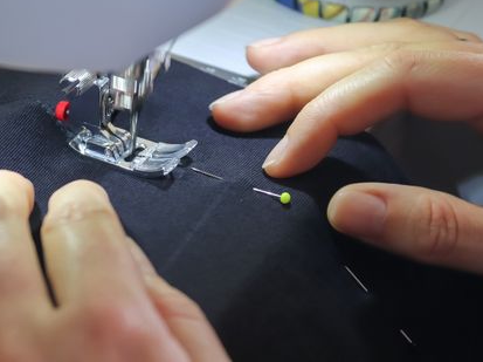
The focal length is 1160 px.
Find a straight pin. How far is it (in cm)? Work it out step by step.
Pixel: (278, 197)
Edge pixels: (253, 189), (290, 200)
Span in the image = √((290 − 253)² + (200 − 189)²) = 39 px
Actual span ≈ 1.2 cm
Distance from the camera = focal length × actual span ÷ span in the image = 1160 × 1.2 ÷ 39 = 35.7 cm
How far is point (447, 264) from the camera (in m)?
0.35
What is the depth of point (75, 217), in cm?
30.5
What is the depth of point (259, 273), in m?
0.33
